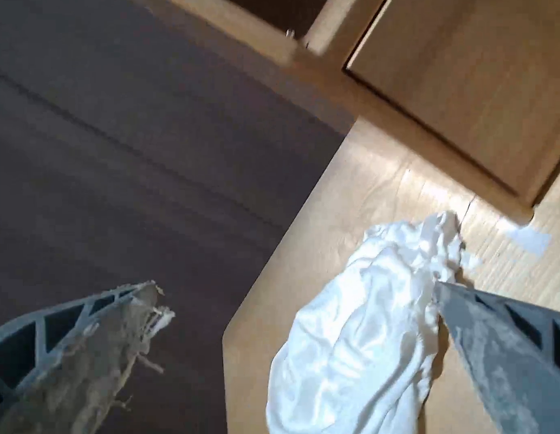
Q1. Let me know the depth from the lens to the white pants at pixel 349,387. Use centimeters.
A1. 27.9 centimeters.

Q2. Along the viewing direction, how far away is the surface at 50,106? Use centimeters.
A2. 97.8 centimeters.

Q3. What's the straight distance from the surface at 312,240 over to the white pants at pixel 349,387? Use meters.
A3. 0.242 meters.

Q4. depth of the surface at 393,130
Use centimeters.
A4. 19.9 centimeters.

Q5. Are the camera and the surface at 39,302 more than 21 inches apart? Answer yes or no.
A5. Yes.

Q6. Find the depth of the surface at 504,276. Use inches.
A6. 9.2 inches.

